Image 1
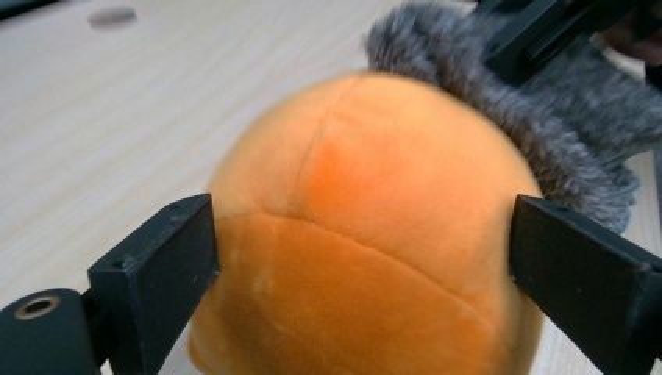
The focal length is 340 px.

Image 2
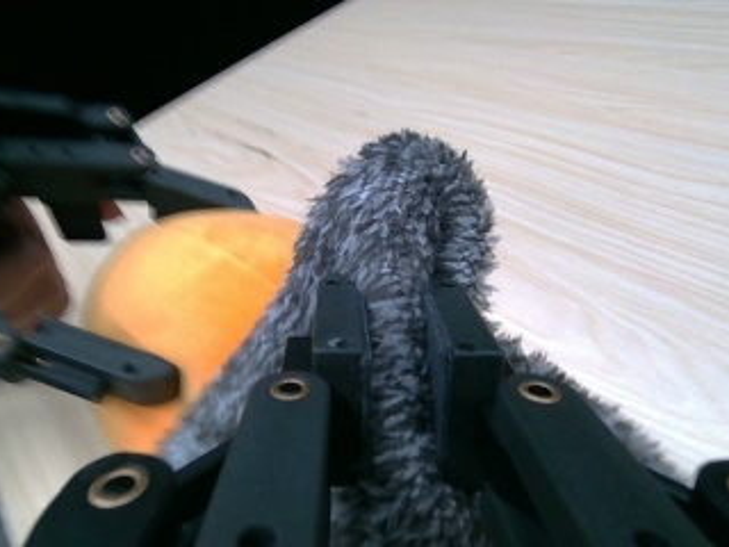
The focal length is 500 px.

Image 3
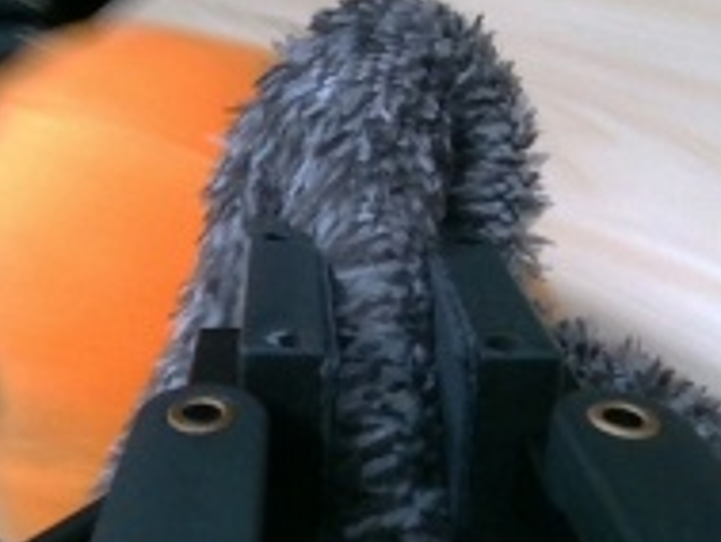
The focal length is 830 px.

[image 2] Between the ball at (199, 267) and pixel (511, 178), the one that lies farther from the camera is pixel (511, 178).
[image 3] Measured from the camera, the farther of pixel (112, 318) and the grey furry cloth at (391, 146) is pixel (112, 318).
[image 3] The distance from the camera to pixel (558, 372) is 74 millimeters.
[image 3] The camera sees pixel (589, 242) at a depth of 243 millimeters.
